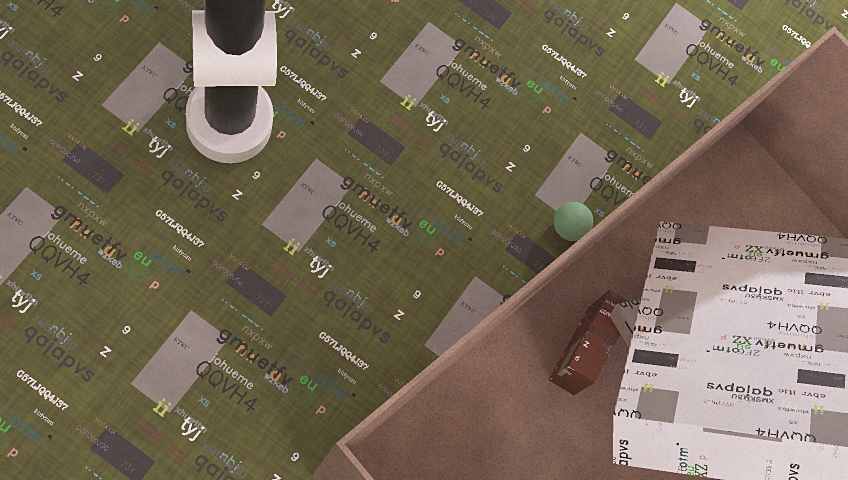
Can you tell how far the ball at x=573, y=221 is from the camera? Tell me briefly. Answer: Somewhere near 127 cm.
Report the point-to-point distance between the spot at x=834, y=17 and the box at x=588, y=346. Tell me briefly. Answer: Somewhere around 53 cm.
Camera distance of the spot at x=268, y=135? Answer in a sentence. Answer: It's roughly 126 cm from the lens.
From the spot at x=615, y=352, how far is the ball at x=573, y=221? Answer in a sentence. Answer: The distance is about 14 cm.
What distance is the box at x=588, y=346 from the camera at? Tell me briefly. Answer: 119 cm.
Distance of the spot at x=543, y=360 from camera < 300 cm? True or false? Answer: true
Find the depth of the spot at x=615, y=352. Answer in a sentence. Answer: I'd estimate 127 cm.
